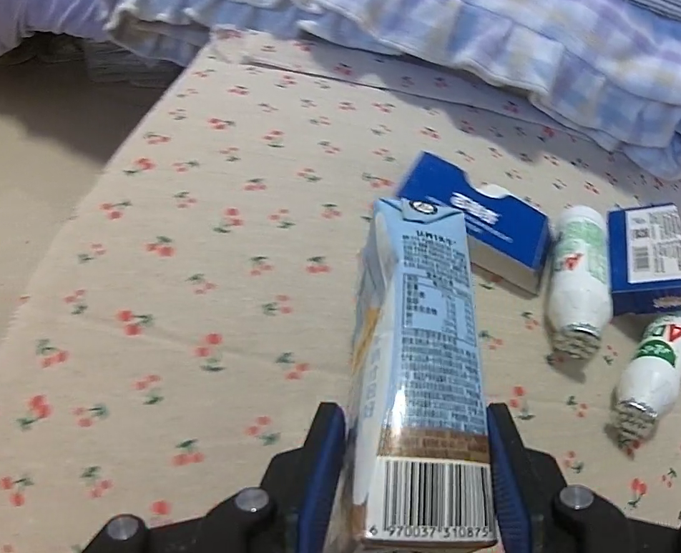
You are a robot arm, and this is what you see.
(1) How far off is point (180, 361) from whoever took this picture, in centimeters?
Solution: 18.4
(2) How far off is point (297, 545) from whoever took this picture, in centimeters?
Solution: 6.8
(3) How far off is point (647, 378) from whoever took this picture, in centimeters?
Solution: 18.4
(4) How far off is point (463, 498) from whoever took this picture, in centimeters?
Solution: 8.9
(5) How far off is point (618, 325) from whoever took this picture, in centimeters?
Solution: 24.3
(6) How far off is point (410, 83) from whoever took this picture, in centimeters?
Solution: 34.9
